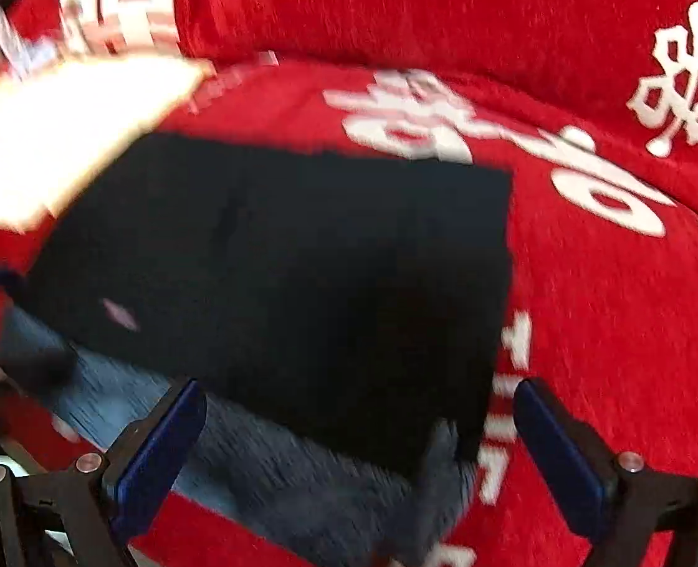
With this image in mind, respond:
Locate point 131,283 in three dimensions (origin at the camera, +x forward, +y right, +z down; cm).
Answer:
(17.1, -10.9, 0.1)

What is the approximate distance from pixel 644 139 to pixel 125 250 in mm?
520

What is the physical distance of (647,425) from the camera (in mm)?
170

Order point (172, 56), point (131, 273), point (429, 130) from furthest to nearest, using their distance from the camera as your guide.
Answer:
point (172, 56) > point (429, 130) > point (131, 273)

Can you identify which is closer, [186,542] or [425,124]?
[186,542]

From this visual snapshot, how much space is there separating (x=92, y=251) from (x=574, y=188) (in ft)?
1.213

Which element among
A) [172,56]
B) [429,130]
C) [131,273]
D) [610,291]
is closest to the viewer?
[131,273]

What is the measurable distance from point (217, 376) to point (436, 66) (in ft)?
1.340

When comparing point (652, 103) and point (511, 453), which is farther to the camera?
point (652, 103)

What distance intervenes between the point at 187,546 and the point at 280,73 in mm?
490

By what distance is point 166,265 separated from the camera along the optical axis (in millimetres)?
176

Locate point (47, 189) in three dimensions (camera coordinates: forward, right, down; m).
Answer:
(0.321, -0.340, -0.101)

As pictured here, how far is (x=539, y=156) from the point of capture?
0.316m

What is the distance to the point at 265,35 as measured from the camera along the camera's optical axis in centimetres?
42.3

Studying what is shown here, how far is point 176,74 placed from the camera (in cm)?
45.4

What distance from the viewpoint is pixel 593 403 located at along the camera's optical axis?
0.182 metres

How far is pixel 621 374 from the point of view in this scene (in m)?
0.190

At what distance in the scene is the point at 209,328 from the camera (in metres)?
0.156

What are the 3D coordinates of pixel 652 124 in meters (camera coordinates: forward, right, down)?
(0.312, 0.353, -0.183)

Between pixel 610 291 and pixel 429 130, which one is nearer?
pixel 610 291

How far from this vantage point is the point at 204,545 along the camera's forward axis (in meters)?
0.174

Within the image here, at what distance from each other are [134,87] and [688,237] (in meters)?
0.710

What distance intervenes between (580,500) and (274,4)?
1.728ft
